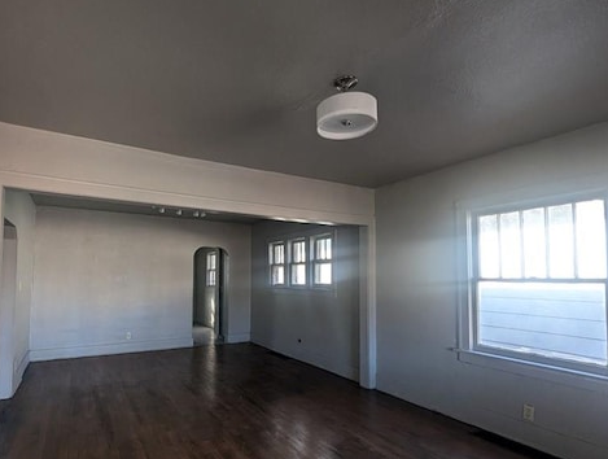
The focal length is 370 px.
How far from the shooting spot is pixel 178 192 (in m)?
3.49

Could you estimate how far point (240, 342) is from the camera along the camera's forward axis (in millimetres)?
7455

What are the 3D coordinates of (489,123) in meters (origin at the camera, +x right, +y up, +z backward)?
(1.37, 0.78, -3.05)

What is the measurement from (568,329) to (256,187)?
9.92 ft

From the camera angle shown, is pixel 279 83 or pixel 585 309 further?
pixel 585 309

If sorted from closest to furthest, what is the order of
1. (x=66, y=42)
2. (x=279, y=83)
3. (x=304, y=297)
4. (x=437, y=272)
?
(x=66, y=42), (x=279, y=83), (x=437, y=272), (x=304, y=297)

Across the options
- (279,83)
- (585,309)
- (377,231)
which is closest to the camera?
(279,83)

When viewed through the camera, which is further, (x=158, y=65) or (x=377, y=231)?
(x=377, y=231)

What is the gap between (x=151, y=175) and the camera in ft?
11.0

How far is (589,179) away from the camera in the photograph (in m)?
3.12

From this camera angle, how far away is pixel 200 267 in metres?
10.9

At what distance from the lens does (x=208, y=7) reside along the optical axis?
1.67m

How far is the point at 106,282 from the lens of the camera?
19.9 feet

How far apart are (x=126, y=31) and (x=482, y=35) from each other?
1716mm

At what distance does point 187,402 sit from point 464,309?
3.09 meters

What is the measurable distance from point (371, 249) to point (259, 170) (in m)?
1.85

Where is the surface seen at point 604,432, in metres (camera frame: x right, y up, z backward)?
(2.17, -1.49, -2.87)

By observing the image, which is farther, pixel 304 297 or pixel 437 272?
pixel 304 297

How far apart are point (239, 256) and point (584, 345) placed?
5.78 metres

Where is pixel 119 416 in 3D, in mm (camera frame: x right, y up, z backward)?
(-1834, -1865, -3400)

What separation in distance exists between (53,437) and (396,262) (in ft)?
13.0

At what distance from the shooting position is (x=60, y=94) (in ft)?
7.62

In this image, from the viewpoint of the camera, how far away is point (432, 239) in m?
4.25
